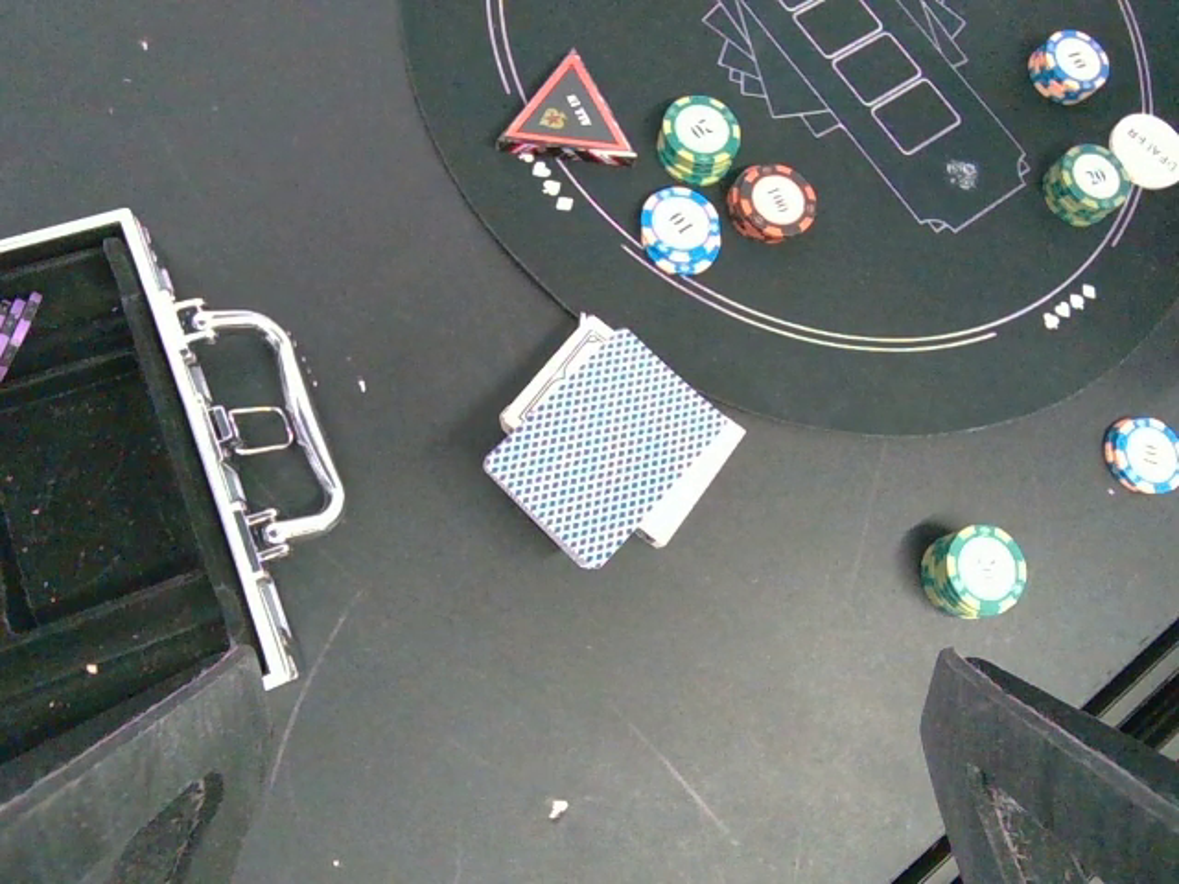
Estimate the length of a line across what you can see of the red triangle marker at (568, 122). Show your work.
Physical size ≈ 5.3 cm
Edge pixels: (535, 95), (617, 163)
Size in the image = √((617 - 535)² + (163 - 95)²) = 107 px
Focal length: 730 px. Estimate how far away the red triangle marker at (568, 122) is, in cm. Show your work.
Depth = focal length · physical size / size in the image = 730 · 5.3 / 107 = 36.2 cm
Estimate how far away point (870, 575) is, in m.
0.34
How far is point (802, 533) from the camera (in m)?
0.34
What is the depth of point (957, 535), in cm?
32.9
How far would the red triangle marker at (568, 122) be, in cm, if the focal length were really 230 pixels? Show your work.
Depth = focal length · physical size / size in the image = 230 · 5.3 / 107 = 11.4 cm
